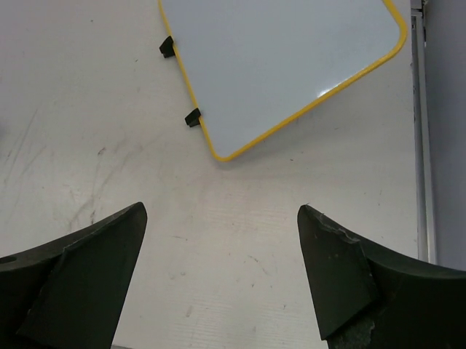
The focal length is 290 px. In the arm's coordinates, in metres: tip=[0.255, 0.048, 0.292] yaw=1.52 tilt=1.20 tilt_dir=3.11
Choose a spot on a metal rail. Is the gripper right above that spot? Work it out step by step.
Metal rail: pixel (419, 145)
Spot straight below the gripper: (238, 248)
Gap right in the picture ≈ 0.296 m
Gap up in the picture ≈ 0.167 m
Picture right, in the arm's axes = (cos(yaw), sin(yaw)) = (cos(1.52), sin(1.52)) = (0.051, 0.999)
Picture up, in the arm's axes = (-sin(yaw), cos(yaw)) = (-0.999, 0.051)
Move = gap right × picture right + gap up × picture up = 0.296 × (0.051, 0.999) + 0.167 × (-0.999, 0.051) = (-0.152, 0.304) m
Goal = tip + move = (0.255, 0.048) + (-0.152, 0.304) = (0.103, 0.352) m
Length of the move = √((-0.152)² + 0.304²) = 0.340 m
Lined up (within 0.02 m)? 0.340 ≥ 0.02, so no
